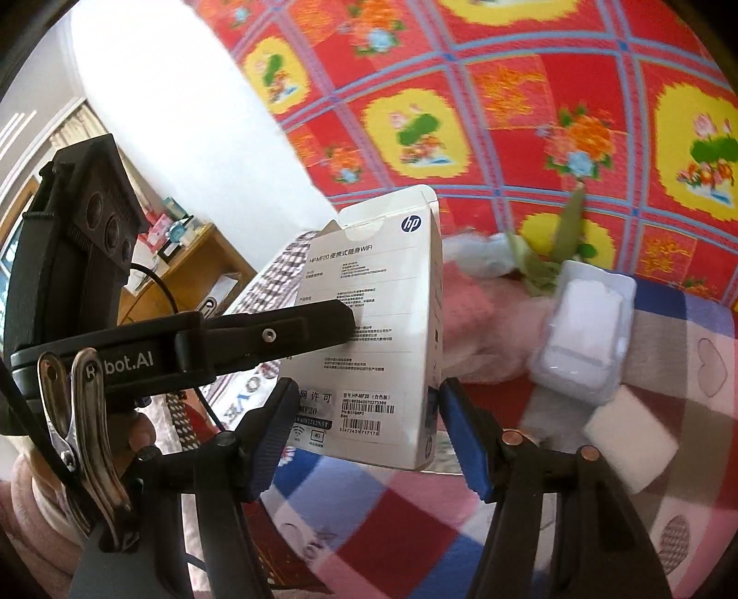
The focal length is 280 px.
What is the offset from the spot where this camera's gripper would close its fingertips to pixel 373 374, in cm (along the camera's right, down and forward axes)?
(0.0, -0.7, -0.6)

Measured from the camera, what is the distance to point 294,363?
0.147m

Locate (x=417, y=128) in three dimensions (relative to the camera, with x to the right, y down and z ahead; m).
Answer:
(0.048, -0.185, 0.247)

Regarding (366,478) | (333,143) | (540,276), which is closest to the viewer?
(366,478)

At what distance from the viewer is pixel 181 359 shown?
8.1 cm

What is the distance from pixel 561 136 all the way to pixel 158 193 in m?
2.427

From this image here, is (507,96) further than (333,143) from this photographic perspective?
No

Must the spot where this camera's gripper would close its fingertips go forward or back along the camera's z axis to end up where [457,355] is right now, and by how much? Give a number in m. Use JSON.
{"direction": "forward", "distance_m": 0.092}

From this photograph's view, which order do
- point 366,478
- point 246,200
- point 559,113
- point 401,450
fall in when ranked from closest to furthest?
point 401,450 < point 559,113 < point 366,478 < point 246,200

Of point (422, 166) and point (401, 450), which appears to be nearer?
point (401, 450)

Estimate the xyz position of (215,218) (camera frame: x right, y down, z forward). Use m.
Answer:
(-0.695, -0.406, 1.099)

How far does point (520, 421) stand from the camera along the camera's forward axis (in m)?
0.189

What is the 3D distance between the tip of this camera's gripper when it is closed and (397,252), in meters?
0.069

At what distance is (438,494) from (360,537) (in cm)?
7.7

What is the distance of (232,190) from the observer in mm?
709

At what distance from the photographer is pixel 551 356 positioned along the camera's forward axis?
0.187 m

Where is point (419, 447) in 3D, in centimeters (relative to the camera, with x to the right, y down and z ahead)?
(2.0, 5.6, 10.3)

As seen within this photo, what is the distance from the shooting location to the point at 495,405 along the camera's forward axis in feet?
0.685

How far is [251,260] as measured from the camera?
51.64 inches

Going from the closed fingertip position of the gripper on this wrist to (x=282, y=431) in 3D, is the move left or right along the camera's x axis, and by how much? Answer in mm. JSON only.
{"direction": "left", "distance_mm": 35}

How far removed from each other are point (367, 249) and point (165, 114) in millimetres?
877

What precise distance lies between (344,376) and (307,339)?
25 mm

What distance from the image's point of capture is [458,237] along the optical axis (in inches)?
11.20

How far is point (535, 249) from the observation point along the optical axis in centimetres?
28.2

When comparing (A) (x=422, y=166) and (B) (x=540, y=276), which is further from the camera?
(A) (x=422, y=166)

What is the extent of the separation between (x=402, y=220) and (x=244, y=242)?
112.9 cm

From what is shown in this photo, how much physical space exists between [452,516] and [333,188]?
445mm
